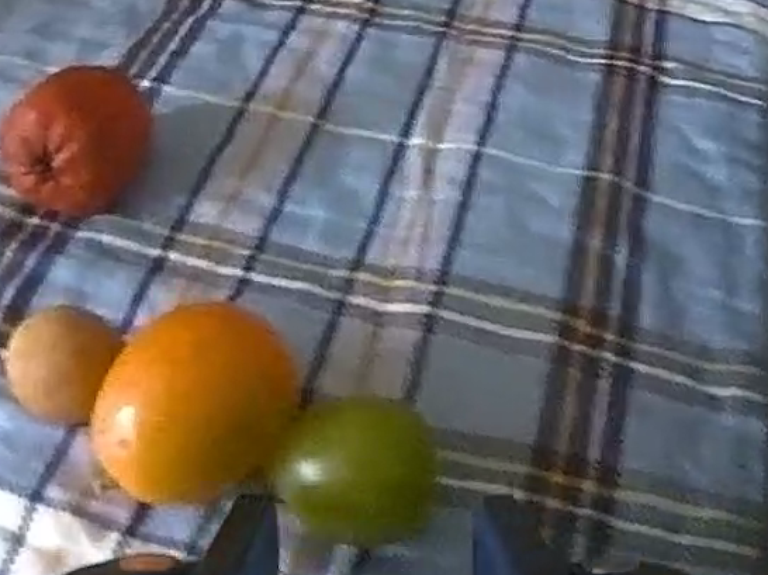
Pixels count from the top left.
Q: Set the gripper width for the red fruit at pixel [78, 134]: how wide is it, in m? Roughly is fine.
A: Somewhere near 0.04 meters.
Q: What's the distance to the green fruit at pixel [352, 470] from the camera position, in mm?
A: The depth is 169 millimeters.
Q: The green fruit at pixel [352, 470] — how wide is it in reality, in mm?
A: Somewhere near 27 millimeters.
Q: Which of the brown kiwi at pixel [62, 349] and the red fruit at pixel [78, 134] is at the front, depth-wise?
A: Going with the brown kiwi.
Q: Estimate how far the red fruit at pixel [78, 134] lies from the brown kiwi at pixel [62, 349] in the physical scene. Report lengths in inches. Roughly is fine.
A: That's roughly 2 inches.
